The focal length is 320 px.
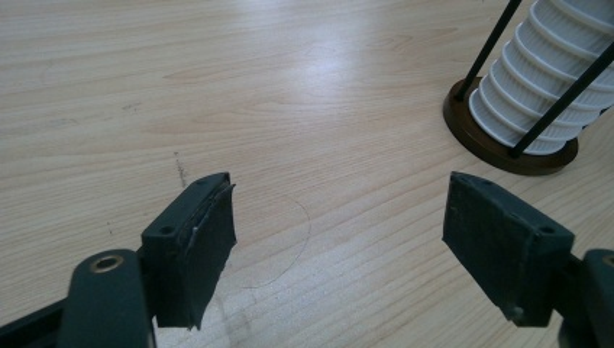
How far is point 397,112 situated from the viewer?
26.1 centimetres

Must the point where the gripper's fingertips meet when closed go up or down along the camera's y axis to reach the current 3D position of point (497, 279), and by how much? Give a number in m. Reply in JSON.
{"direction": "down", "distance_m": 0.018}

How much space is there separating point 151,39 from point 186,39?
0.03 m

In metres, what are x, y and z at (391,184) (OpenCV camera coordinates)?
(0.057, 0.007, 0.214)

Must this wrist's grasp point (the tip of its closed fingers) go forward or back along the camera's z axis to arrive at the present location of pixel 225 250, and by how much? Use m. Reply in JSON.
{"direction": "back", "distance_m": 0.019}

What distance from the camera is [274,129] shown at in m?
0.23

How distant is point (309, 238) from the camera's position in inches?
7.18

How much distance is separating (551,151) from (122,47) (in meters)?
0.35

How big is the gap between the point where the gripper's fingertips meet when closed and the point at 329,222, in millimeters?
80

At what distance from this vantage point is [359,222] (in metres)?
0.19

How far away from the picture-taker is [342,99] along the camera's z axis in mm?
262

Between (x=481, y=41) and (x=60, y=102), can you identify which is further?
(x=481, y=41)

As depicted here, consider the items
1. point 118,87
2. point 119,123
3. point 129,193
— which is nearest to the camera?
point 129,193

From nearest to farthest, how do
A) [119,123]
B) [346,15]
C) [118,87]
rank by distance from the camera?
[119,123] → [118,87] → [346,15]

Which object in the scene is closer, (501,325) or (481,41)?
(501,325)

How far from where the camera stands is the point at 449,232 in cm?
10.0

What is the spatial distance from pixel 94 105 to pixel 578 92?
313 millimetres

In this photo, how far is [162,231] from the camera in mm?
68

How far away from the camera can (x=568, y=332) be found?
6.4cm

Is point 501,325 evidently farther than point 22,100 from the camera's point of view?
No

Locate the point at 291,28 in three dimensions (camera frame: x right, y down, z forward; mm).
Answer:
(-16, -148, 319)

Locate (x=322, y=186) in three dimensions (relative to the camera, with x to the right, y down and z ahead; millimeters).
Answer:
(10, 8, 206)

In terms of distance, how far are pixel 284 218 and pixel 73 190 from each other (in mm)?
124

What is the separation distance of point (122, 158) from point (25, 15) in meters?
0.20

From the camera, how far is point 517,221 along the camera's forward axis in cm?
7.0

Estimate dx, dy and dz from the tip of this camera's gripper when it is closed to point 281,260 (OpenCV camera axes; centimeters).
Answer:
(-2.4, 4.0, 5.9)

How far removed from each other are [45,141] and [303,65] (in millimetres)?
199
